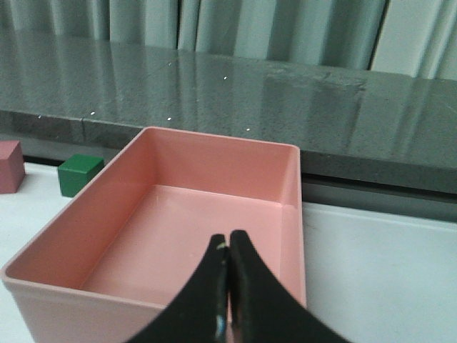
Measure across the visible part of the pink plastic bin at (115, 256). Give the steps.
Actual size ~ 25.2 cm
Edges: (32, 239), (301, 227)
Size in the image = sqrt((301 - 32)**2 + (239 - 227)**2) = 269 px
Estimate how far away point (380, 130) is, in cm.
62.8
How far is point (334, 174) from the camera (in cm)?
54.4
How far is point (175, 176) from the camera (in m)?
0.57
